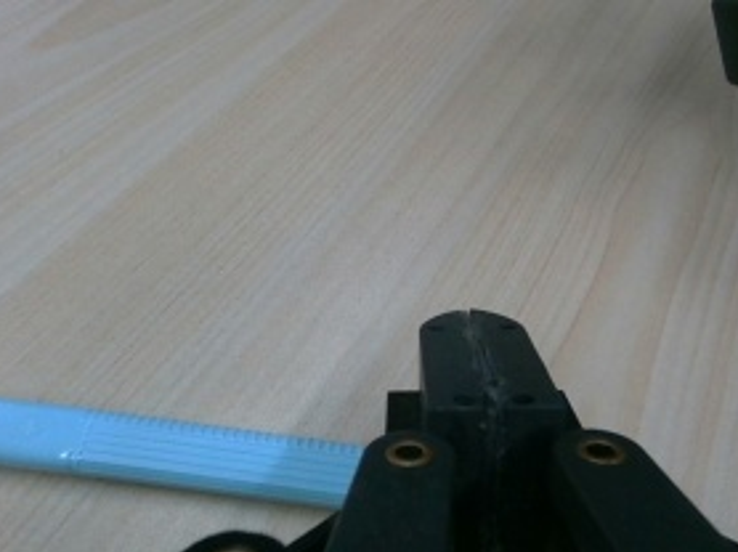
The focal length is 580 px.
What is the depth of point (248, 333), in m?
0.132
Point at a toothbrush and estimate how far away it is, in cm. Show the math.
Pixel: (14, 433)
Edge pixels: (104, 476), (112, 413)
Size in pixels = √((112 − 104)² + (476 − 413)²) = 64 px
Physical size ≈ 1.2 cm
Depth = focal length × physical size ÷ size in pixels = 580 × 1.2 ÷ 64 = 10.9 cm
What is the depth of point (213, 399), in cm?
12.2
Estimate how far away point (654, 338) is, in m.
0.143
